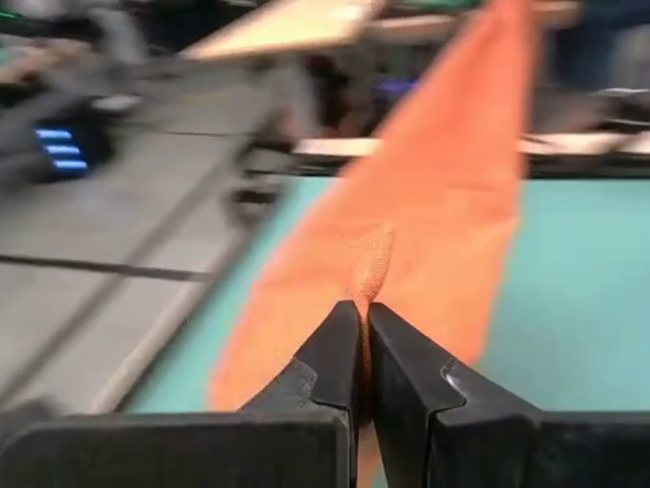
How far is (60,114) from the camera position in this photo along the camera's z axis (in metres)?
2.94

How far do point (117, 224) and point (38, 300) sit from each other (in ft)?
2.07

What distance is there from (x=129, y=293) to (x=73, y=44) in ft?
7.03

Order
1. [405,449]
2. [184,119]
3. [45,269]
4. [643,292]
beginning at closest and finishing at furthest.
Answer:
[405,449] → [643,292] → [45,269] → [184,119]

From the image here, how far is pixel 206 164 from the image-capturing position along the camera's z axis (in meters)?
3.01

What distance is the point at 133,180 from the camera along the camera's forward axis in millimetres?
3003

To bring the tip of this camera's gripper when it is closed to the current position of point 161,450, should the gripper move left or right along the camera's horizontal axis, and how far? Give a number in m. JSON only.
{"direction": "left", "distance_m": 0.023}

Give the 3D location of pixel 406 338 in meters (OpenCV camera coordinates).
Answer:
(0.016, 0.018, 0.084)

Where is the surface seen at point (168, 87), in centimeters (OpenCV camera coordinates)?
(-152.9, -152.9, 426.5)

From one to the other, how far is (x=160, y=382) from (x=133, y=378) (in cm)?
3.4

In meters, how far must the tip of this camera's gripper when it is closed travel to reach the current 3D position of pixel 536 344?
0.45

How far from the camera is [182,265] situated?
213.3 cm

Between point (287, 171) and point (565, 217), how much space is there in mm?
500

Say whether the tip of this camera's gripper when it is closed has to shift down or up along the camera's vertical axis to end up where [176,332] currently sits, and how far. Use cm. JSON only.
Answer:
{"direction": "down", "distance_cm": 9.9}

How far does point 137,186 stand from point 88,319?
48.86 inches

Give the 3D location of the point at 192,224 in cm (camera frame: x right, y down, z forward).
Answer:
(-73.0, -10.9, 242.1)

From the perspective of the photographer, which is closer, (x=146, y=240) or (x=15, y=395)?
(x=15, y=395)

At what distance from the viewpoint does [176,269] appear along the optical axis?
6.952ft

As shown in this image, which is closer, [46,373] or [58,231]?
[46,373]

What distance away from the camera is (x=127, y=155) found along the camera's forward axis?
11.066 feet

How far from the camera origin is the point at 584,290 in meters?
0.53

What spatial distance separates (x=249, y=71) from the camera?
4.11 metres

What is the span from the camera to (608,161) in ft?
2.33

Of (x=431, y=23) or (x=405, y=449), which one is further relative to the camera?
(x=431, y=23)

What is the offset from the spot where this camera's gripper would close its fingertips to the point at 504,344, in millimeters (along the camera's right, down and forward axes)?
(192, 93, 383)

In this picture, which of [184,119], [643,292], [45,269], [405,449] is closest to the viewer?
[405,449]

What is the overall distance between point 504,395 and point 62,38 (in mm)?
3926
